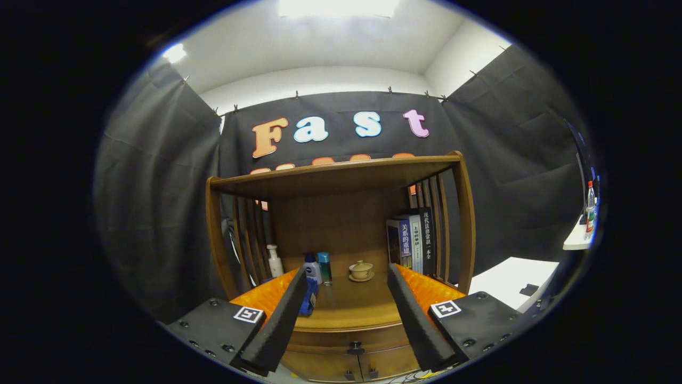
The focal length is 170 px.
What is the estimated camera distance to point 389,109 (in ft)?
3.751

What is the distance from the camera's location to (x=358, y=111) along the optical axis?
3.733 feet

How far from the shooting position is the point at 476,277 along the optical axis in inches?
22.60

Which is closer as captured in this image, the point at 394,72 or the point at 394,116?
the point at 394,116

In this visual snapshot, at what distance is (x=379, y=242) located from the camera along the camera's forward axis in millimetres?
657

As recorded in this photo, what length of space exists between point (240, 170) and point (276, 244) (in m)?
0.795

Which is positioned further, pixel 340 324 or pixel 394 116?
pixel 394 116

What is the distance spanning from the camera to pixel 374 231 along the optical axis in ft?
2.169

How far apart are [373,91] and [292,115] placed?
2.301ft

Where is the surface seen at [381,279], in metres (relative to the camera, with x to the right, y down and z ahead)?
(0.131, 0.335, 0.562)

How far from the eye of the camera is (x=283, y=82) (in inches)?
49.90

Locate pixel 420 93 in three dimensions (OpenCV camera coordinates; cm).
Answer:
(72.3, -117.1, 126.5)

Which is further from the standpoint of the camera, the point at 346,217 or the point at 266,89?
the point at 266,89

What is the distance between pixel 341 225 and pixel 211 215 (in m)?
0.462

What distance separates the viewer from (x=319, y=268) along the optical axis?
1.857 feet

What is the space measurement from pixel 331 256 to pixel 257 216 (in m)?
0.331

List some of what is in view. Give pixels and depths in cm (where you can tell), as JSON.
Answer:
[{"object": "blue bottle", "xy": [313, 266], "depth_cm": 55.9}, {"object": "wooden cabinet", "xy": [341, 213], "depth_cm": 66.7}, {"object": "countertop", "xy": [346, 306], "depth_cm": 39.5}, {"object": "small dark knob", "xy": [356, 350]}, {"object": "white bottle", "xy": [275, 261], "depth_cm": 53.7}, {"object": "lidded teacup", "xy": [362, 270], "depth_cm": 55.0}]

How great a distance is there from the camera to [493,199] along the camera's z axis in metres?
0.901
